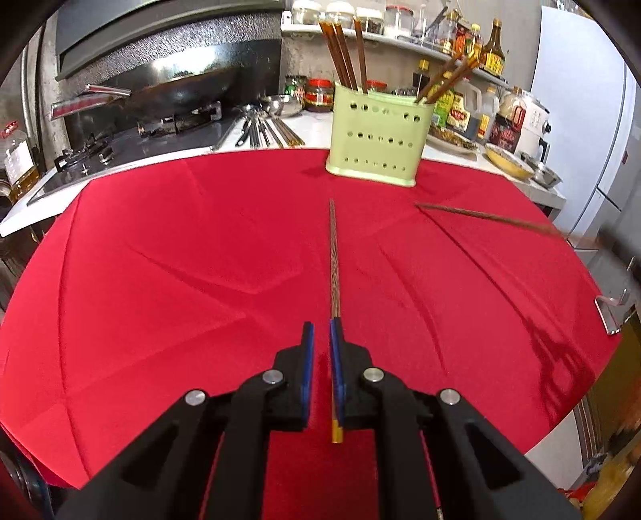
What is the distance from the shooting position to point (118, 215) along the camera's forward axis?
0.841 feet

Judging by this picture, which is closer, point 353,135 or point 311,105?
point 353,135

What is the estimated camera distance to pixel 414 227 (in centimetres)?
27.5

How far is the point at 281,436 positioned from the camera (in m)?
0.125

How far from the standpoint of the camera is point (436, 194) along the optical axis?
341 millimetres

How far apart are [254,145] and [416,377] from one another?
17.74 inches

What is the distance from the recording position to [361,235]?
25.5cm

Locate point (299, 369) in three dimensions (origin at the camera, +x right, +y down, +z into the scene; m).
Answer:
(-0.007, 0.036, 0.084)

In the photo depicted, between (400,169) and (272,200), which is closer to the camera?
(272,200)

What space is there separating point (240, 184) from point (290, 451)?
0.309 metres

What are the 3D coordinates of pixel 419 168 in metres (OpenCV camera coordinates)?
(0.184, -0.188, 0.405)

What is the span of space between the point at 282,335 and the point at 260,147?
1.234ft

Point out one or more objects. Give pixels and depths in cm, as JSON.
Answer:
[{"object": "red-clothed bench", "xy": [161, 280], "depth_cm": 19.5}, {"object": "gold-tipped chopstick", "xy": [335, 255], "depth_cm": 23.2}]

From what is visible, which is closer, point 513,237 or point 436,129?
point 513,237

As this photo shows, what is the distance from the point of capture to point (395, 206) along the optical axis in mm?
302

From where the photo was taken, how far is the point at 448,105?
65.1cm

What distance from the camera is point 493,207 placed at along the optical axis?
1.136 feet

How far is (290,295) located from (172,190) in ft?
0.828
